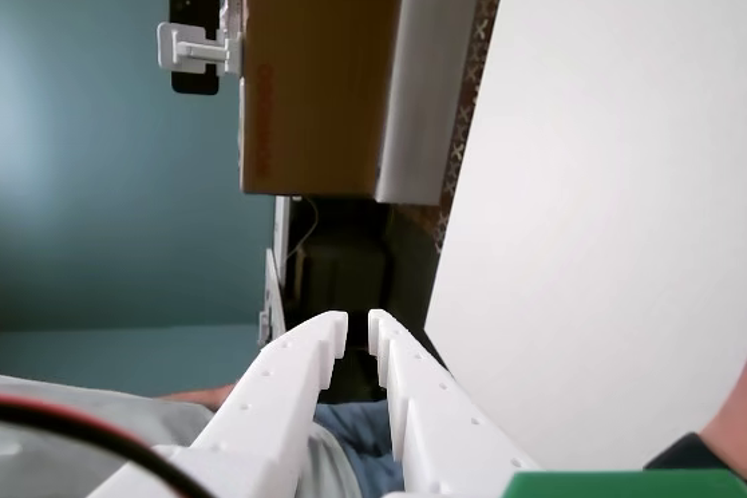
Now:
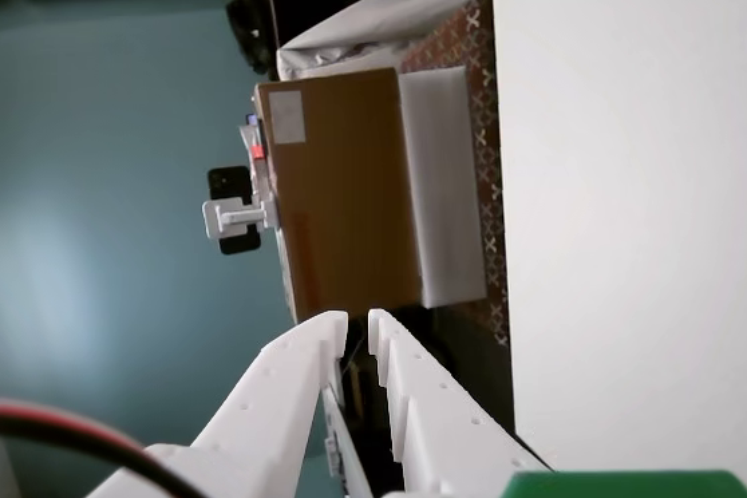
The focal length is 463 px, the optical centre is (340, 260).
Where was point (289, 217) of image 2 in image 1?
[254, 67]
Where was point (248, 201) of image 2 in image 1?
[212, 36]
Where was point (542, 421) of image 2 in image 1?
[450, 322]
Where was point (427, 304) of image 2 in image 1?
[379, 198]
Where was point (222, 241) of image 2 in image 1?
[175, 75]
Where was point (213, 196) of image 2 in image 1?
[172, 18]
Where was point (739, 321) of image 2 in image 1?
[665, 255]
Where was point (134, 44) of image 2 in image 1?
out of view
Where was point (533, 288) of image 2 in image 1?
[479, 192]
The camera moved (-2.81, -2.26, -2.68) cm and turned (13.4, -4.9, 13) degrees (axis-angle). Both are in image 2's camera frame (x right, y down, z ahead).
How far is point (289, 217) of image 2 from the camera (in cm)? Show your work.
In image 1: (254, 67)
Lens distortion: small
With the camera's turn undone = (254, 67) rotated by (-13.4, 4.9, -13) degrees = (272, 203)
Disparity in x = 272 - 289 = -17 px
Pixels from centre = 272 - 340 = -68 px
Depth = (focal length * move right - pixels from centre * move ahead) / disparity = (463 * (-2.81) - (-68) * (-2.68)) / (-17) = (-1301.03 - 182.24) / (-17) = -1483.27 / (-17) = 87.3 cm
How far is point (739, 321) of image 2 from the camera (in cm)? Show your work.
In image 1: (665, 255)
Lens distortion: small
With the camera's turn undone = (665, 255) rotated by (-13.4, 4.9, -13) degrees = (732, 283)
Disparity in y = 283 - 321 = -38 px
Pixels from centre = 283 - 260 = 23 px
Depth = (focal length * move down - pixels from centre * move ahead) / disparity = (463 * (-2.26) - 23 * (-2.68)) / (-38) = (-1046.38 - (-61.64)) / (-38) = -984.74 / (-38) = 25.9 cm
